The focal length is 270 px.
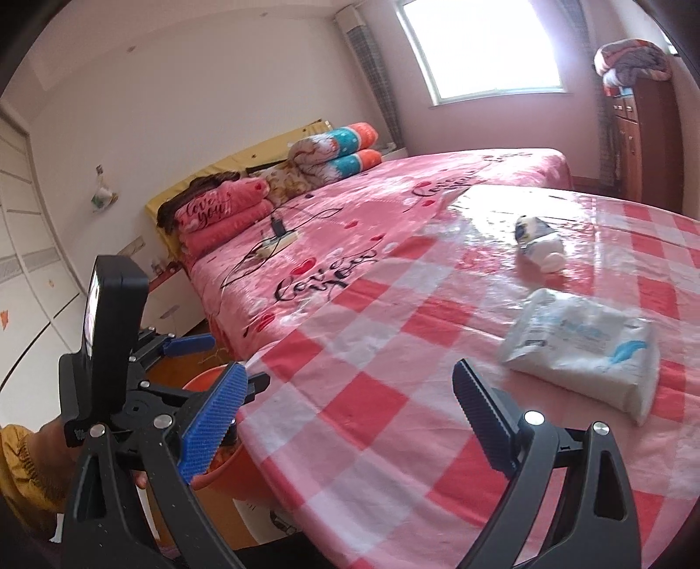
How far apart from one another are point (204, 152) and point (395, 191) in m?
1.788

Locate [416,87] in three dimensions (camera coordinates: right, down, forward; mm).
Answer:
(709, -2210, 2287)

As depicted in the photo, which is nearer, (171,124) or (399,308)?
(399,308)

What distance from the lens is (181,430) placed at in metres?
0.063

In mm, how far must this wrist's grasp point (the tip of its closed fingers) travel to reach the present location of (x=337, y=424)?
96

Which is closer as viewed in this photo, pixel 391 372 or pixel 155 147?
pixel 391 372

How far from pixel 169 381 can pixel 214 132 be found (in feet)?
6.553

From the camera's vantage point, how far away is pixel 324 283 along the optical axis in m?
0.608

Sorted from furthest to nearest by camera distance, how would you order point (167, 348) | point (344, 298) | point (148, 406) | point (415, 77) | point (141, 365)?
1. point (415, 77)
2. point (344, 298)
3. point (167, 348)
4. point (141, 365)
5. point (148, 406)

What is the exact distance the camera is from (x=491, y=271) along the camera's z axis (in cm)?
27.5

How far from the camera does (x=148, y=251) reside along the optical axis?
1697 mm

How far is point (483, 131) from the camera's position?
2113 millimetres

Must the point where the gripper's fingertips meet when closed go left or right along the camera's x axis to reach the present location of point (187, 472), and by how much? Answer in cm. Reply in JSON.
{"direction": "left", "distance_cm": 5.0}

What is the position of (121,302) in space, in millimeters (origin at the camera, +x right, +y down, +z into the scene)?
(-116, 7, 98)

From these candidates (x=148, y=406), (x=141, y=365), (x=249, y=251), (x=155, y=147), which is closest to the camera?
(x=148, y=406)

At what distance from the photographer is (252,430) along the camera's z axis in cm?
21.1

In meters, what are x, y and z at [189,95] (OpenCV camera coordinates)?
(-1.426, -1.692, 1.565)

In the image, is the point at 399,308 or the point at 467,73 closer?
the point at 399,308

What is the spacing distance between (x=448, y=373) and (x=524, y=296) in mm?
114

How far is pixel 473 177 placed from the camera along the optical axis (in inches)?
35.93

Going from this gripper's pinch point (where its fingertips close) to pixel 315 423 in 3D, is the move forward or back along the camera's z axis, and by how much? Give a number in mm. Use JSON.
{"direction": "forward", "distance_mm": 72}

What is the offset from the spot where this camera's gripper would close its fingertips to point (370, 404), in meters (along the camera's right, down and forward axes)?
(0.014, 0.055, 0.071)

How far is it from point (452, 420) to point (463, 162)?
143.2cm

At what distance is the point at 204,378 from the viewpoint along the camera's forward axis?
1.326 feet

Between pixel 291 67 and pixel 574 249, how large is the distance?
305.6 centimetres

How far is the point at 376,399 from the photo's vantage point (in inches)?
7.96

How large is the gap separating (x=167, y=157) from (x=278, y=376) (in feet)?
7.533
